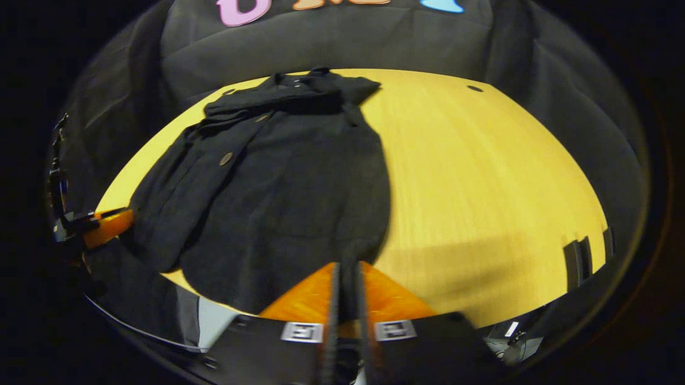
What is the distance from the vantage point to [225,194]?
202 mm

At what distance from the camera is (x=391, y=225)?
17.0 centimetres

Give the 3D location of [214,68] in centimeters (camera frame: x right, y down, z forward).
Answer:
(-56.4, -63.4, 61.6)

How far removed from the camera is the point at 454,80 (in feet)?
1.809

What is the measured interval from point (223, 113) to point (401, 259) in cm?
38.5

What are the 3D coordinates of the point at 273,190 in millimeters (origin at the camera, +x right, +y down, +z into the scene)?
(-69, -3, 197)

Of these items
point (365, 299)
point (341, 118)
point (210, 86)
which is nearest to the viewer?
point (365, 299)

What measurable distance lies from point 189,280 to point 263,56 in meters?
0.892

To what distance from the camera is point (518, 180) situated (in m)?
0.200

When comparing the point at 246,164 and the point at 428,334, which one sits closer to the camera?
the point at 428,334

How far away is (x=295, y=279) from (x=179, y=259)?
5.04 inches

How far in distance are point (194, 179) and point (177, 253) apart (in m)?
0.120

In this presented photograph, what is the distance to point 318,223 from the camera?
0.170 m

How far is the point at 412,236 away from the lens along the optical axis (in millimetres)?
161

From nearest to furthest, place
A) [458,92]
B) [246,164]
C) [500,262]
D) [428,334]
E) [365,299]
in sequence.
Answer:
[428,334], [365,299], [500,262], [246,164], [458,92]

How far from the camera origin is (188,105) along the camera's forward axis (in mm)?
753

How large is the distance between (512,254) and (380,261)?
12.9 centimetres

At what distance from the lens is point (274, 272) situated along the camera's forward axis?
5.51 inches

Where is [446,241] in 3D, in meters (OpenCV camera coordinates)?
(0.088, 0.046, 0.154)

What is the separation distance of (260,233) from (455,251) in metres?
0.165

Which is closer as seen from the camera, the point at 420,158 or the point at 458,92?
the point at 420,158

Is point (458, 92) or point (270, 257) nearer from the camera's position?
point (270, 257)

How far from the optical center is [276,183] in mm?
203
